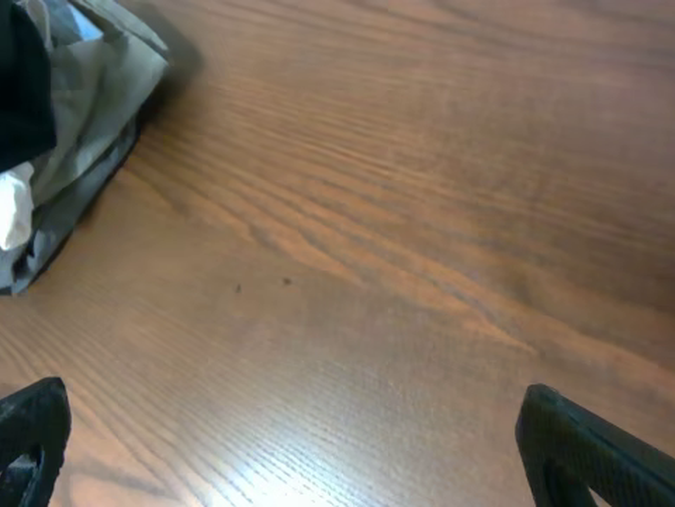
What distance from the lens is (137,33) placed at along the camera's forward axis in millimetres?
396

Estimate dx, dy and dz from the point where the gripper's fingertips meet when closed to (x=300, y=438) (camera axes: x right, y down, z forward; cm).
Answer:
(-1.5, 8.2, 19.2)

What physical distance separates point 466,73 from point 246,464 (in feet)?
1.010

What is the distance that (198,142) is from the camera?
1.264 ft

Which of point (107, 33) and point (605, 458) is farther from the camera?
point (107, 33)

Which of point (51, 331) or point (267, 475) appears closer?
point (267, 475)

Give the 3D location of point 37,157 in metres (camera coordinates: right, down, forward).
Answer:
(-0.222, -0.071, 0.316)

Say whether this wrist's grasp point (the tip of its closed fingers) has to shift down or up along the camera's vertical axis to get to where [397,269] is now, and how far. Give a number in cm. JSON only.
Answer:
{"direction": "up", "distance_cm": 2.4}

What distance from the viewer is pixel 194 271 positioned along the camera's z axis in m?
0.346

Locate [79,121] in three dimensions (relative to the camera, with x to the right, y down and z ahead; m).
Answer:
(-0.218, -0.111, 0.365)

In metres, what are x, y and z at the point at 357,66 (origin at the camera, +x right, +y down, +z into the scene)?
(0.016, -0.148, 0.364)

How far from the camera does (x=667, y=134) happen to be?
0.943ft

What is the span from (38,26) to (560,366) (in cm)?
47.1

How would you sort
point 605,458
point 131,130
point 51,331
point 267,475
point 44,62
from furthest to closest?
point 131,130 → point 51,331 → point 44,62 → point 267,475 → point 605,458

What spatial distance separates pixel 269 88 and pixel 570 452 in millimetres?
361

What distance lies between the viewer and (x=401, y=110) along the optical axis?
0.341 meters

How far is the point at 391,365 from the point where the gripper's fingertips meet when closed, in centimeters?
20.0

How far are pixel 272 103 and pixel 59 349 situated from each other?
27.1 cm

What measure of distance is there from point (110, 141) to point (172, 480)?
0.275 metres

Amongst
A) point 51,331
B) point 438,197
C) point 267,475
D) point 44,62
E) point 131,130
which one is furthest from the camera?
point 131,130

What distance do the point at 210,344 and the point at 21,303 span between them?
20.3 cm

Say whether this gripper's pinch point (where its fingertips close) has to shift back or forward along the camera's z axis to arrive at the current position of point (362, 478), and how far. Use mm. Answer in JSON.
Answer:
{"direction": "forward", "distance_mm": 176}

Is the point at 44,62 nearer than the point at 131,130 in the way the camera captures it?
Yes

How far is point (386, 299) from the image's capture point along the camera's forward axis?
0.300 m

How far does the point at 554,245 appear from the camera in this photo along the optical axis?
0.284 metres

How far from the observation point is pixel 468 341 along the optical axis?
0.916 ft

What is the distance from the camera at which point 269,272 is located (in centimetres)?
32.9
